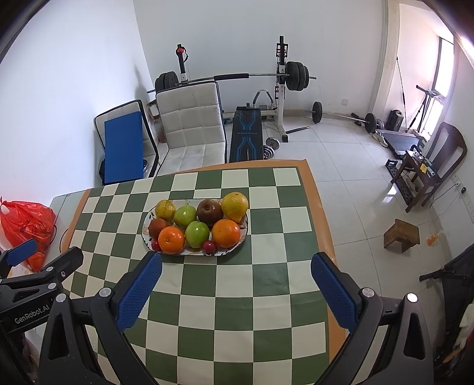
Question: I want to know how far the big orange @ (226, 232) is from the green apple @ (196, 233). [cm] Just the number.
Answer: 6.8

Question: Not the length, the width: how wide is the green apple @ (196, 233)? [cm] Just the number.
Answer: 5.9

Question: Width across the big orange @ (226, 232), please. [cm] Just the number.
Answer: 6.3

Question: What's the distance from my viewpoint to the green apple @ (196, 233)? [cm] Just the number.
Answer: 39.8

Question: What's the camera depth reading for the plate @ (188, 250)? [cm] Just the number.
Answer: 41.2

